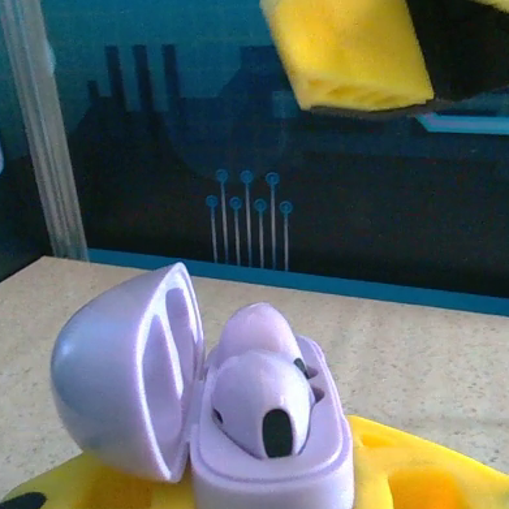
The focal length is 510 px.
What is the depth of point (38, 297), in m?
0.67
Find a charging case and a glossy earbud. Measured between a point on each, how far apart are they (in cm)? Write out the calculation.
Charging case: pixel (132, 371), depth ≈ 5.5 cm
Glossy earbud: pixel (262, 395), depth ≈ 5.8 cm
Difference in the image plane ≈ 1.5 cm
Depth difference = 5.8 - 5.5 = 0.3 cm
Total distance = √(difference in the image plane² + depth difference²) = √(1.5² + 0.3²) = 1.5 cm
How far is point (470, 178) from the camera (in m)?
0.60
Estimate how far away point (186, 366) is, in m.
0.07
